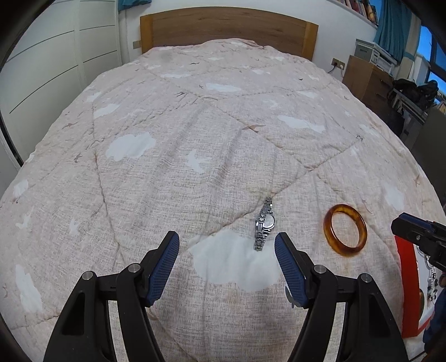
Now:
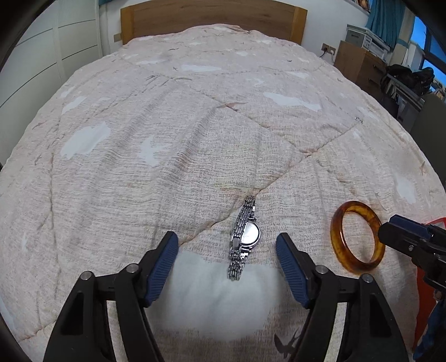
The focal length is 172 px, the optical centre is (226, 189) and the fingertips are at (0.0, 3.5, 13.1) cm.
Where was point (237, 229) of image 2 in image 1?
[260, 218]
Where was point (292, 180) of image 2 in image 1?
[297, 188]
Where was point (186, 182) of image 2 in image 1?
[225, 186]
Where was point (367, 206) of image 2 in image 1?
[353, 208]
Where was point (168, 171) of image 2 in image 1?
[214, 178]
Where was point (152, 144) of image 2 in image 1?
[196, 157]
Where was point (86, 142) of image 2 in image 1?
[132, 148]
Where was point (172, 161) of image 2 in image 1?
[215, 170]
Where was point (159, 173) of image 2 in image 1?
[207, 178]
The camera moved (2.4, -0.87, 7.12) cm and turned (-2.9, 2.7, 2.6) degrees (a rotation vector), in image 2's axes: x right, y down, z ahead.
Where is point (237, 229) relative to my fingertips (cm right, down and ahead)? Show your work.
In image 1: (260, 218)
Lens distortion: small
Without the rotation = (260, 218) rotated by (2.9, -2.7, -2.6) degrees = (253, 208)
Parallax in y = 208 − 229 = -21 px
Pixels from centre = 208 − 189 = 19 px
Depth = (focal length × move down − pixels from centre × move ahead) / parallax = (172 × (-0.87) − 19 × 7.12) / (-21) = (-149.64 − 135.28) / (-21) = -284.92 / (-21) = 13.6 cm
Right of the camera = (x − centre x) × depth / focal length = (237 − 226) × 13.6 / 172 = 0.9 cm
Down from the camera = (y − centre y) × depth / focal length = (229 − 189) × 13.6 / 172 = 3.2 cm
Offset = (right, down, depth) − fingertips = (0.9, 3.2, 13.6) − (0.0, 3.5, 13.1) = (0.9, -0.3, 0.5) cm
Would closing now pinch that exact spot? maybe
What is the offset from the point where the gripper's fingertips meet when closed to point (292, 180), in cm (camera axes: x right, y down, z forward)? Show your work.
In image 1: (297, 188)
Lens distortion: small
Without the rotation = (297, 188) rotated by (2.9, -2.7, -2.6) degrees = (288, 176)
Parallax in x = 288 − 292 = -4 px, too small to triangulate
Depth by eye ≈ 16.3 cm
Right of the camera ≈ 6.6 cm
Down from the camera ≈ -0.9 cm
Offset = (right, down, depth) − fingertips = (6.6, -0.9, 16.3) − (0.0, 3.5, 13.1) = (6.6, -4.4, 3.2) cm
Would closing now pinch that exact spot? no
